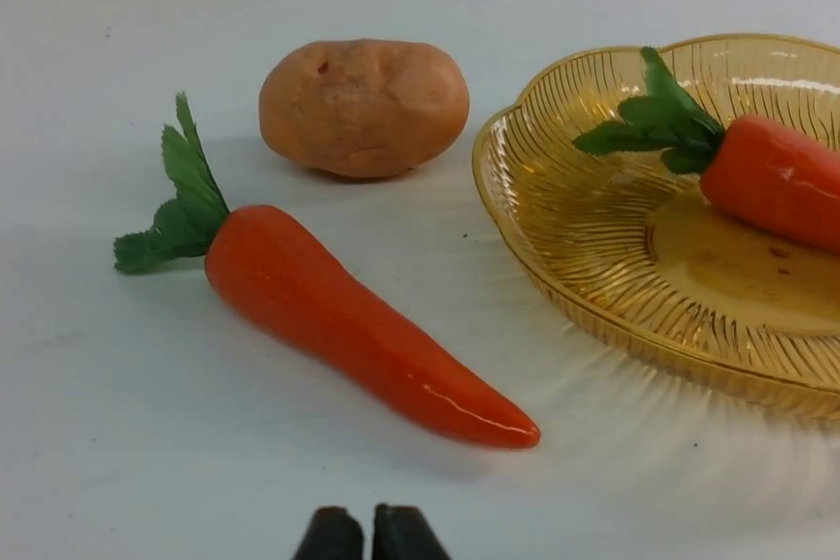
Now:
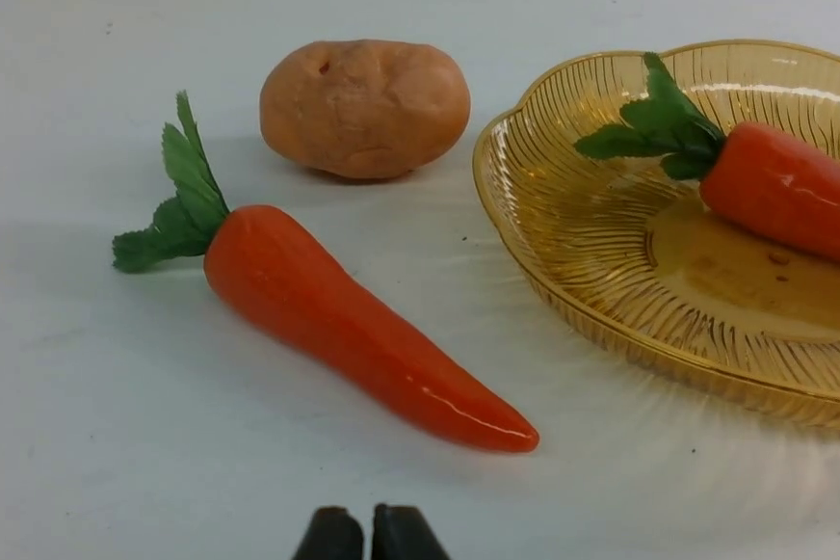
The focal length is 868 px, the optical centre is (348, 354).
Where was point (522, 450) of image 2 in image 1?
[524, 446]
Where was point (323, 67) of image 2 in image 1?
[321, 68]
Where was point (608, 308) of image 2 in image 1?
[609, 304]
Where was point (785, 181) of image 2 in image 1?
[784, 174]
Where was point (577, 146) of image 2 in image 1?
[576, 143]
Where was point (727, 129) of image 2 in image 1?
[727, 123]
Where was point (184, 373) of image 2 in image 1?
[186, 374]
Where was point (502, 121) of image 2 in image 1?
[501, 118]
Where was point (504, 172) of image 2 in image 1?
[503, 168]
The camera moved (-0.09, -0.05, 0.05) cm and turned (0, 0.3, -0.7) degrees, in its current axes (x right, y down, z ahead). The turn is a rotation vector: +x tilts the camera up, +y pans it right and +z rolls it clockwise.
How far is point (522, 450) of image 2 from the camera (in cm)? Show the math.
Match in image 1: (524, 446)
Lens distortion: small
Without the rotation = (524, 446) rotated by (0, -0.3, 0.7) degrees = (518, 448)
Parallax in x = 518 - 522 = -4 px, too small to triangulate
Depth by eye ≈ 27.1 cm
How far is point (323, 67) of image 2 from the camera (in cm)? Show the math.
Match in image 1: (321, 68)
Lens distortion: small
Without the rotation = (321, 68) rotated by (0, -0.3, 0.7) degrees = (320, 68)
Parallax in x = 320 - 323 = -3 px, too small to triangulate
Depth by eye ≈ 37.0 cm
